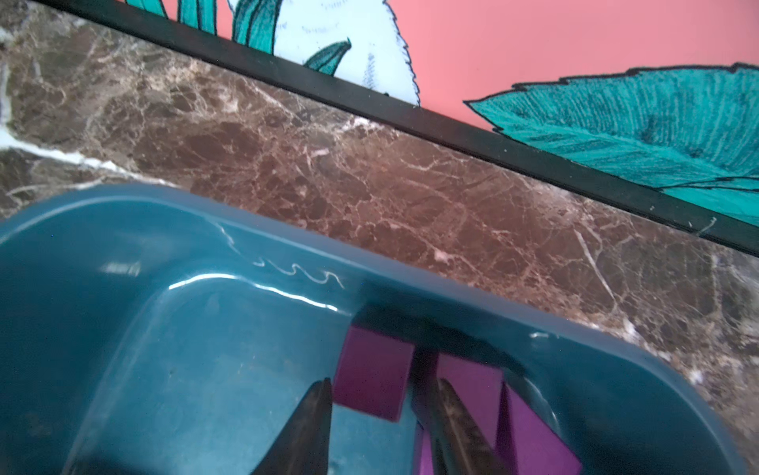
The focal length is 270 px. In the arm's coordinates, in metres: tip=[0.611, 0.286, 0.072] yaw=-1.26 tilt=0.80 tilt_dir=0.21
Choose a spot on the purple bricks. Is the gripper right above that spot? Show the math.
Purple bricks: pixel (372, 357)
Spot straight below the gripper: (374, 391)
Offset right in the image ≈ -0.001 m
Offset up in the image ≈ 0.012 m
Image right, in the arm's axes = (cos(yaw), sin(yaw)) = (cos(-1.26), sin(-1.26)) = (0.306, -0.952)
Image up, in the arm's axes = (-sin(yaw), cos(yaw)) = (0.952, 0.306)
Move = offset right × image right + offset up × image up = -0.001 × (0.306, -0.952) + 0.012 × (0.952, 0.306) = (0.011, 0.005) m
New position = tip + move = (0.611, 0.286) + (0.011, 0.005) = (0.622, 0.291) m
Length of the move = √(0.011² + 0.005²) = 0.012 m
Lined up (within 0.02 m)? 0.012 < 0.02, so yes
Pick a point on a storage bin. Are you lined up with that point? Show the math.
Storage bin: pixel (164, 328)
Spot straight below the gripper: (374, 391)
Offset right in the image ≈ -0.100 m
Offset up in the image ≈ 0.022 m
Image right, in the arm's axes = (cos(yaw), sin(yaw)) = (cos(-1.26), sin(-1.26)) = (0.306, -0.952)
Image up, in the arm's axes = (-sin(yaw), cos(yaw)) = (0.952, 0.306)
Move = offset right × image right + offset up × image up = -0.100 × (0.306, -0.952) + 0.022 × (0.952, 0.306) = (-0.010, 0.102) m
New position = tip + move = (0.611, 0.286) + (-0.010, 0.102) = (0.601, 0.388) m
Length of the move = √((-0.010)² + 0.102²) = 0.102 m
Lined up (within 0.02 m)? 0.102 ≥ 0.02, so no
